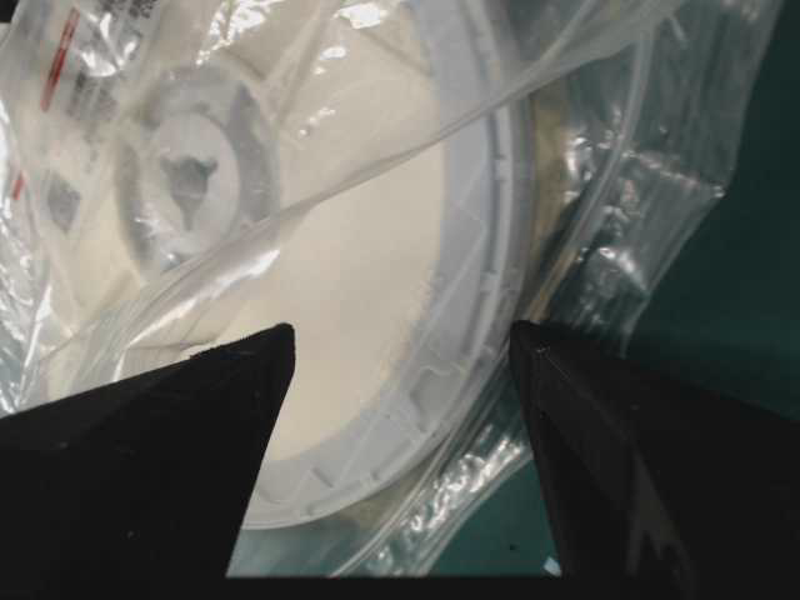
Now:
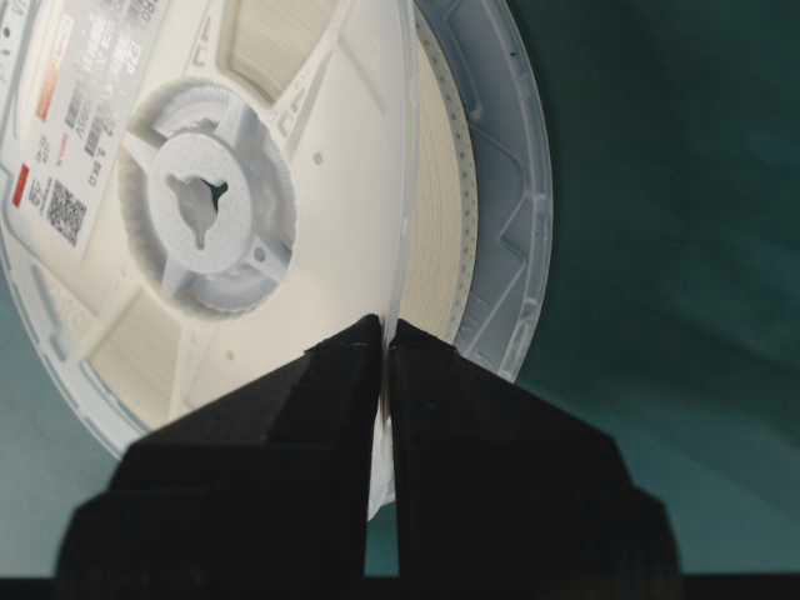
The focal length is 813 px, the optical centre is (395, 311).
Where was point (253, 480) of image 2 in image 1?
on the gripper
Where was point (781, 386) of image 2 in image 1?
out of view
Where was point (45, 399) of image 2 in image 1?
out of view
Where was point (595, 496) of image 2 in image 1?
on the gripper
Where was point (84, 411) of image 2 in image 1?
out of view
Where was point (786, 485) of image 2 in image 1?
out of view
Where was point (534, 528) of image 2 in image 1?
on the gripper
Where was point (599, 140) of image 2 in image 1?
out of view
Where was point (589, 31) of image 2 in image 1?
out of view
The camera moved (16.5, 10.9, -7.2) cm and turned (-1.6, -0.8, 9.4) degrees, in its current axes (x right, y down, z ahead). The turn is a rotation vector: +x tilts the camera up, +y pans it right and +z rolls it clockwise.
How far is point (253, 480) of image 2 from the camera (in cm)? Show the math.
In image 1: it moves with the camera, so can't triangulate
Estimated depth: about 8.1 cm
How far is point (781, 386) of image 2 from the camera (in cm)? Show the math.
In image 1: out of view, so can't triangulate
Estimated depth: about 14.8 cm
